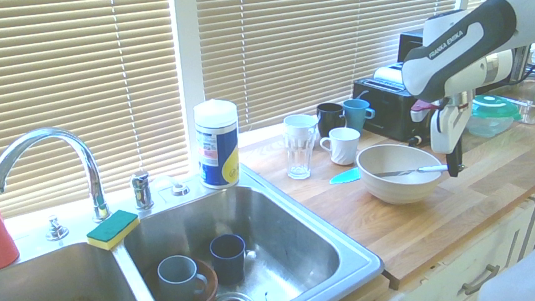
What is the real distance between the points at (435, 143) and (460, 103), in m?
0.092
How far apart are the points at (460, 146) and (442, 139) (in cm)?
12.7
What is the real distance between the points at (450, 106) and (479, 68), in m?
0.139
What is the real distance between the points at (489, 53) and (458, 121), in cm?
28.9
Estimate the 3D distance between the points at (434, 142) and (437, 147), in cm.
1.1
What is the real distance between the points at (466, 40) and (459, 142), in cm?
36.3
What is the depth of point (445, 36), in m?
0.590
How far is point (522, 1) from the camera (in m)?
0.481
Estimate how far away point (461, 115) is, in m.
0.815
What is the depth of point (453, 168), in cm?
85.4
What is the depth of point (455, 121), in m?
0.790
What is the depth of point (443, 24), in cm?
72.5
